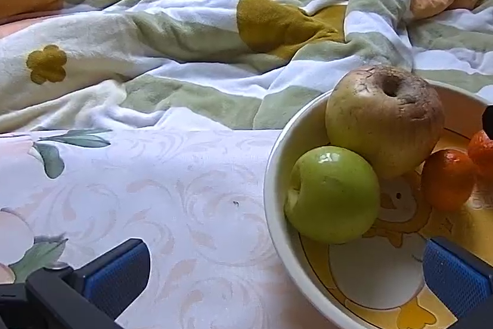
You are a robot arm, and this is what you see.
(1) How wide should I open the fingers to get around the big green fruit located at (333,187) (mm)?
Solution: 49
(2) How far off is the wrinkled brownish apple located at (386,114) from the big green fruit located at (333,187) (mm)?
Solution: 52
